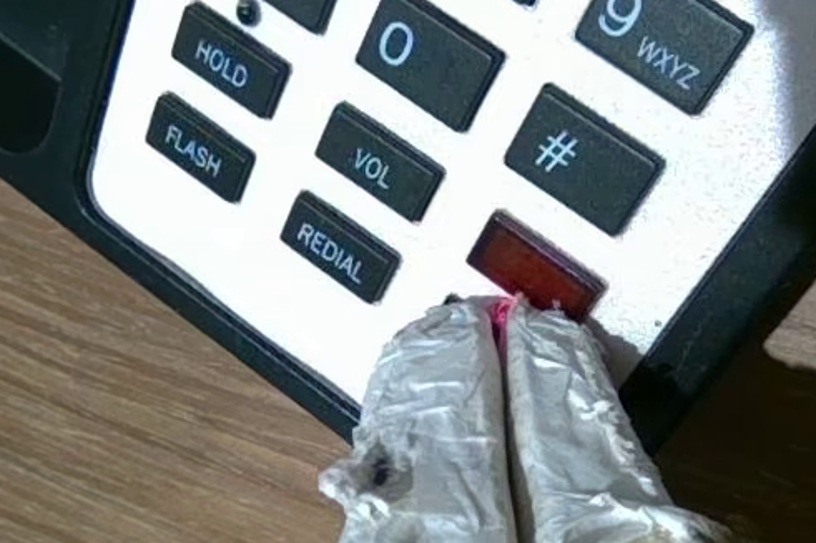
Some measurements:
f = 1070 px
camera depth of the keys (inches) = 4
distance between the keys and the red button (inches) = 1
